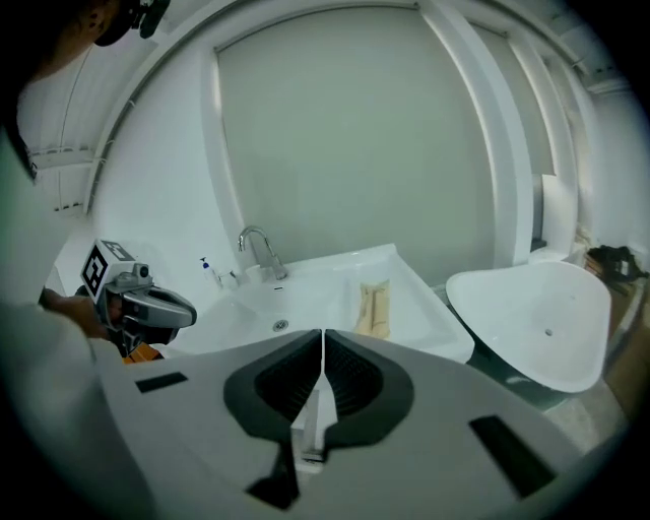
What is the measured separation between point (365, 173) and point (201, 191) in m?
0.856

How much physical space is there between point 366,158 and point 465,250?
0.808m

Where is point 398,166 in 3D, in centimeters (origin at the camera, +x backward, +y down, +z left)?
(-67.1, -46.6, -37.0)

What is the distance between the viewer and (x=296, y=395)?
7.0 cm

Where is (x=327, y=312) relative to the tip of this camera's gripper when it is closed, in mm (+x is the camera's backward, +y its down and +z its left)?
(-465, 157, -14)

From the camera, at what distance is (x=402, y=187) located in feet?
2.308

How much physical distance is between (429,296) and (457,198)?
746mm

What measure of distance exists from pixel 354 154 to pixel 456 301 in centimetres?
77.8

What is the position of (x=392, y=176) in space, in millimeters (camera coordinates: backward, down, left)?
(-691, -414, -339)

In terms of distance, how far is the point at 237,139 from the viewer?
684mm

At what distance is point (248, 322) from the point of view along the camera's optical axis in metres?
0.622

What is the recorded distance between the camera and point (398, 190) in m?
0.711

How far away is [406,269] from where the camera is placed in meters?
0.466

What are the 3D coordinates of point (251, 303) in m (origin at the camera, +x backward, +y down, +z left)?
(-0.663, 0.213, 0.347)

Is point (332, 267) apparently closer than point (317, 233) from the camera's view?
Yes

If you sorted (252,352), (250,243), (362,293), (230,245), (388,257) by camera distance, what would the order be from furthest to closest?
(250,243)
(230,245)
(388,257)
(362,293)
(252,352)

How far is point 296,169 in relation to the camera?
0.724 metres

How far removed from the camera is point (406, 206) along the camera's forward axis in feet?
2.399

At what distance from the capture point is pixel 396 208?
0.741 metres

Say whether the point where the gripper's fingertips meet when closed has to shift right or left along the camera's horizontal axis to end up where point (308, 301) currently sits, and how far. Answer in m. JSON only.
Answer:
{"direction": "left", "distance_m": 0.064}

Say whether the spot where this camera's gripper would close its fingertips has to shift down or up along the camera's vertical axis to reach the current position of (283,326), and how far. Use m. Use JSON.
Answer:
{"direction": "down", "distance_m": 0.221}

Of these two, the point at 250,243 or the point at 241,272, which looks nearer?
the point at 241,272

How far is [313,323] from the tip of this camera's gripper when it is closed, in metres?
0.480

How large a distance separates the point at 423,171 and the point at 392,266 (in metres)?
0.566

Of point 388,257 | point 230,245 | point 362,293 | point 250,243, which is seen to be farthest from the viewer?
point 250,243

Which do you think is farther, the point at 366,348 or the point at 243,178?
the point at 243,178

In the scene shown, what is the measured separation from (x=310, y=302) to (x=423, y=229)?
2.306 feet
